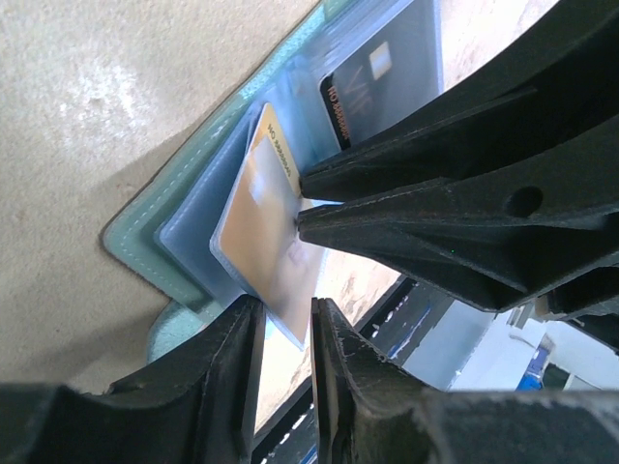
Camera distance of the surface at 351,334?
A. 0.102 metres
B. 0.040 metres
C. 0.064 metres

A. 0.102 metres

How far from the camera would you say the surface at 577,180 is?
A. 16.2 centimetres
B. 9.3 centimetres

B. 9.3 centimetres

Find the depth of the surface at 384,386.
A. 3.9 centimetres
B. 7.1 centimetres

B. 7.1 centimetres

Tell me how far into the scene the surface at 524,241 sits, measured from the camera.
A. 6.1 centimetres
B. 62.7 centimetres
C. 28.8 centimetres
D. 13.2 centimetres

D. 13.2 centimetres

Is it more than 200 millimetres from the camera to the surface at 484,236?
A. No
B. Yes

A. No

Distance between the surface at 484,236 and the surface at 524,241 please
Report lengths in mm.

13 millimetres.

